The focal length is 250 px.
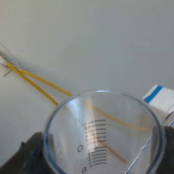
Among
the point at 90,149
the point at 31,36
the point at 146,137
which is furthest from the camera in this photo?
the point at 31,36

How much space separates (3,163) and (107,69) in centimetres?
53.3

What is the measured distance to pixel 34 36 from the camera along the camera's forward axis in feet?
3.02

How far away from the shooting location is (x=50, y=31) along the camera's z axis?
93.9 centimetres

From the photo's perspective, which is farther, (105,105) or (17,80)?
(17,80)

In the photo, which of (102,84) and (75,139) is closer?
(75,139)

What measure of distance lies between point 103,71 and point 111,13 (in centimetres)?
21.9

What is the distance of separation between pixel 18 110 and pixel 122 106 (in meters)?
0.86

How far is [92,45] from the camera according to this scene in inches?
40.09

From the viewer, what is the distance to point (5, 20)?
0.86 m

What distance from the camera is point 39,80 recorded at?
3.149ft

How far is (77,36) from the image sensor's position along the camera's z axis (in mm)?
985

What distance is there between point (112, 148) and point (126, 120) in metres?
0.03

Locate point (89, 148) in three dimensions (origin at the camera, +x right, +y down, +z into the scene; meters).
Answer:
(0.001, 0.037, 0.149)

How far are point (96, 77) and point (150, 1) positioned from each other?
0.36m

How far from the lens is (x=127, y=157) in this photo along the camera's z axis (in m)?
0.15

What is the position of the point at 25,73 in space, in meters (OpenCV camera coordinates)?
(-0.224, -0.050, 0.909)

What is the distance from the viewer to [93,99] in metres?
0.13

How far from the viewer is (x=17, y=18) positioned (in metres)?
0.88

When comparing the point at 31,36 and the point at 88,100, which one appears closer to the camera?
the point at 88,100

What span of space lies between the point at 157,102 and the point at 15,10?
1.857 ft

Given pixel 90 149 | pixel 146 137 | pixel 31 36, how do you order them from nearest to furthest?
1. pixel 146 137
2. pixel 90 149
3. pixel 31 36

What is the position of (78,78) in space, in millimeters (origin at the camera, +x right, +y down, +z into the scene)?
(-35, -36, 1027)
